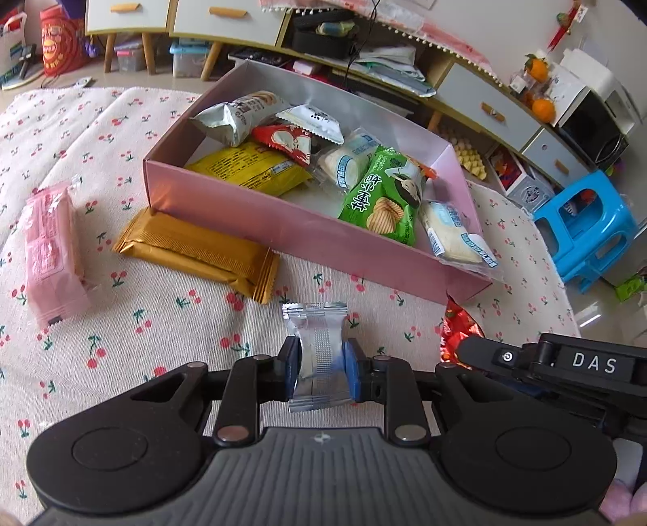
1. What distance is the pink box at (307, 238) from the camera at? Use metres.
0.181 m.
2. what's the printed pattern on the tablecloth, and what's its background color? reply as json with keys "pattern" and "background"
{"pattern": "cherries", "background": "white"}
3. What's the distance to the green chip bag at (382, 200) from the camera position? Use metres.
0.198 m.
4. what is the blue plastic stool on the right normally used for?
sitting on
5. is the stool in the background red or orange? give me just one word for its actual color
blue
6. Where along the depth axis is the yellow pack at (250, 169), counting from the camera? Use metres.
0.190 m.
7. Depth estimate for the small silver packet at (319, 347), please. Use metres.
0.141 m.
